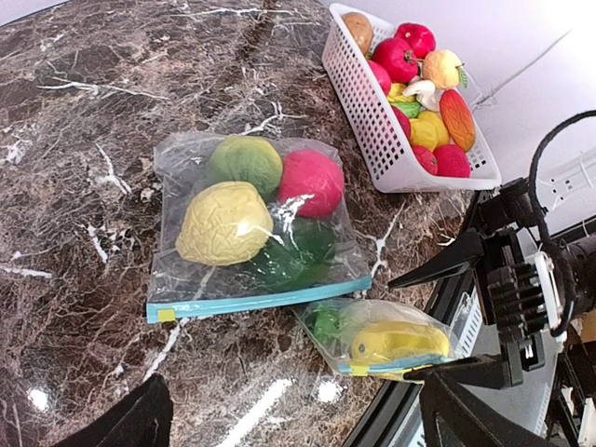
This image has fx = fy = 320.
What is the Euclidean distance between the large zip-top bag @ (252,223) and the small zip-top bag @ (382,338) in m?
About 0.137 meters.
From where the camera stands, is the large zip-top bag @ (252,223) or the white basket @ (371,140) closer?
The large zip-top bag.
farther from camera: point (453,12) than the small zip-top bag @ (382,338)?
Yep.
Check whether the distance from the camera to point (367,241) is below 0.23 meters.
Nope.
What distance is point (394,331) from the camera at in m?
About 0.233 meters.
